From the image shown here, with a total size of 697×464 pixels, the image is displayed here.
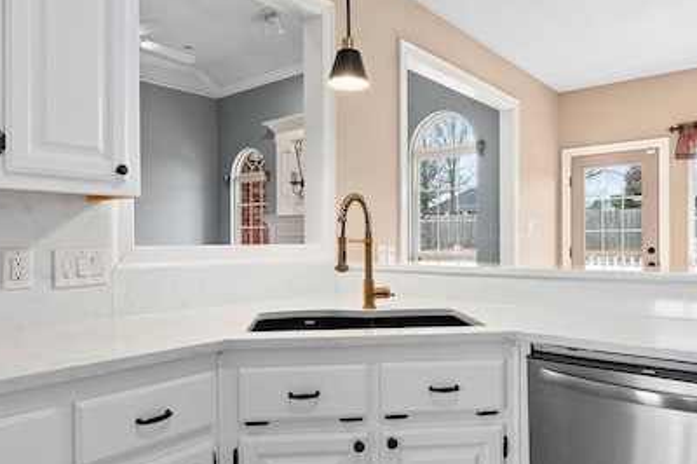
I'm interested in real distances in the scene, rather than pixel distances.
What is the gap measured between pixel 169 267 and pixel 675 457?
5.47 ft

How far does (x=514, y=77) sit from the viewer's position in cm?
489

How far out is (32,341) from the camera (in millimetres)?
1457

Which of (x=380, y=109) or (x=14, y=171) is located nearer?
(x=14, y=171)

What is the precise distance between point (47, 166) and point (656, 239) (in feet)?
17.3

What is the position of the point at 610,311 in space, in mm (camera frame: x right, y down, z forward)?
(899, 272, 1874)

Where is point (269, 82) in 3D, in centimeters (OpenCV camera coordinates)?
(-78, -148, 559)

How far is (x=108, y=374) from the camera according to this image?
123cm

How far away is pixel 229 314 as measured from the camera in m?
1.95

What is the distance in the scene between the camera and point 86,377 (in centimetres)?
119

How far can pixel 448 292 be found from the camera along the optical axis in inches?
90.3

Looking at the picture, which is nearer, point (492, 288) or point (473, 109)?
point (492, 288)

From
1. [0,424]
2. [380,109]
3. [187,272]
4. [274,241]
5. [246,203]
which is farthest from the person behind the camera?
[246,203]

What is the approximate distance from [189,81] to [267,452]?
5072mm

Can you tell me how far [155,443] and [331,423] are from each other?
45cm

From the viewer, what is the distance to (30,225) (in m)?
1.69

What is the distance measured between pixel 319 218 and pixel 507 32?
7.81 ft

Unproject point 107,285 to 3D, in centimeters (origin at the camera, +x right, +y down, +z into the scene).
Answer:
(-80, 18, 187)

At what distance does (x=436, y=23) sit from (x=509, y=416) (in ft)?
9.54

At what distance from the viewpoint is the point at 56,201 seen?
5.73 feet

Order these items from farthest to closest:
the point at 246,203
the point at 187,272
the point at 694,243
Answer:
the point at 246,203
the point at 694,243
the point at 187,272

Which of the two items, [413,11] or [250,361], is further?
[413,11]

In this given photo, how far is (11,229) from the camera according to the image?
164 cm
